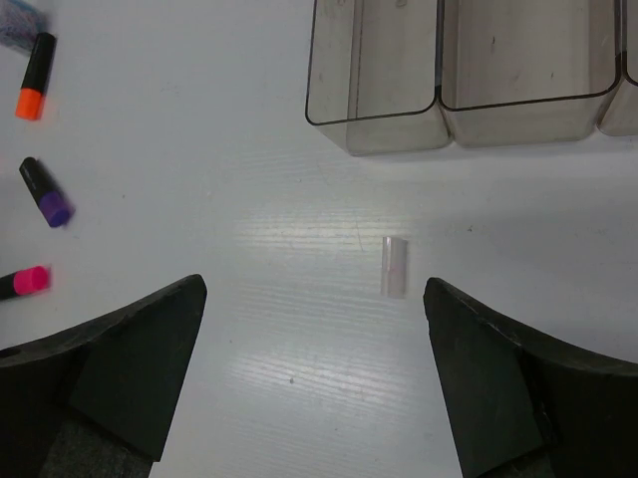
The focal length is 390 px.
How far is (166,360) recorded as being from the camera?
0.116 m

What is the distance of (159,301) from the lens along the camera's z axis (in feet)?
0.371

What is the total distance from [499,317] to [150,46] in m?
0.425

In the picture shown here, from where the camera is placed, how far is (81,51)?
44.1 centimetres

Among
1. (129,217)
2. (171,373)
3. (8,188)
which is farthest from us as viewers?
(8,188)

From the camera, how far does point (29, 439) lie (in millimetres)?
65

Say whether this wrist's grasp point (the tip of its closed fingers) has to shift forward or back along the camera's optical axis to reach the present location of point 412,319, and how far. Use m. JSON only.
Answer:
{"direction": "forward", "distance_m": 0.103}

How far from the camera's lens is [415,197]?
0.858 feet

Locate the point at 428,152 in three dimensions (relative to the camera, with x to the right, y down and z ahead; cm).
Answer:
(6.8, -5.6, 26.2)

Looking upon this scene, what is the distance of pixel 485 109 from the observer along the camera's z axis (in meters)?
0.191

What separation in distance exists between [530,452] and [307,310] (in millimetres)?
219

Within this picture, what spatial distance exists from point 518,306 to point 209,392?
0.236 metres

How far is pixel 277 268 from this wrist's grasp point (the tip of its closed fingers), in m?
0.153

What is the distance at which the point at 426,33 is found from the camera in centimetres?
27.2

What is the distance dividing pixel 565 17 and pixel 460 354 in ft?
0.775

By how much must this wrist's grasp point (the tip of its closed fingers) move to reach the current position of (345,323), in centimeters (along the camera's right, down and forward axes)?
(1.8, 4.1, 12.2)

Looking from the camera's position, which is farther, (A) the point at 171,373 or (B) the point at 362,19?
(B) the point at 362,19

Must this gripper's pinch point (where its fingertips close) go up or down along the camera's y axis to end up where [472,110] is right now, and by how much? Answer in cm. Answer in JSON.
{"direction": "up", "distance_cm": 8.2}

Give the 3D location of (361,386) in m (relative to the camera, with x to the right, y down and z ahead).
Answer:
(0.023, 0.100, 0.260)

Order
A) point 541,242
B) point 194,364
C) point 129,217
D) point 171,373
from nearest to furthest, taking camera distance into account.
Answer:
point 171,373
point 541,242
point 194,364
point 129,217

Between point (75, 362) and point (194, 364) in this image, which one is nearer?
point (75, 362)

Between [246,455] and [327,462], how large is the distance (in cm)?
6.6

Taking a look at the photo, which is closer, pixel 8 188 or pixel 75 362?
pixel 75 362

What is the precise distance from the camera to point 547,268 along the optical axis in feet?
0.735

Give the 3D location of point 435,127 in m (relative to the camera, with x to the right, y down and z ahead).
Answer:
(0.063, -0.064, 0.228)

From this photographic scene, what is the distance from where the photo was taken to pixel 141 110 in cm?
38.6

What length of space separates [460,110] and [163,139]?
0.918 feet
